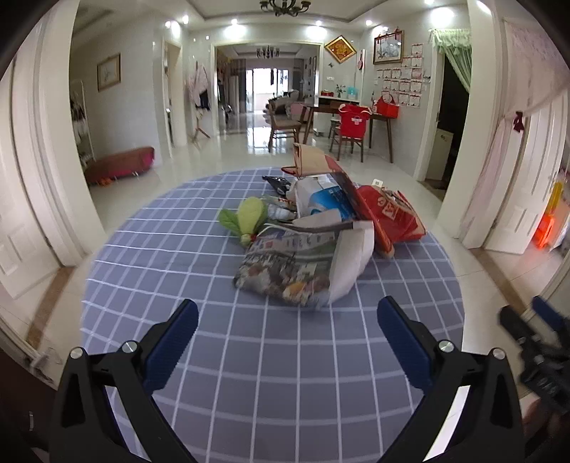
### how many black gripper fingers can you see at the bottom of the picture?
two

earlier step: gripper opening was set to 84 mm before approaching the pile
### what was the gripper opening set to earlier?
84 mm

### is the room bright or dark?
bright and well lit

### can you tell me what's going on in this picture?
a gripper is reaching toward a pile of crumpled, colourful items on a blue and white striped surface, with a bright tiled room, chairs and a table in the background.

### Nearer to camera: the spot at (324, 109), or the spot at (151, 264)?
the spot at (151, 264)

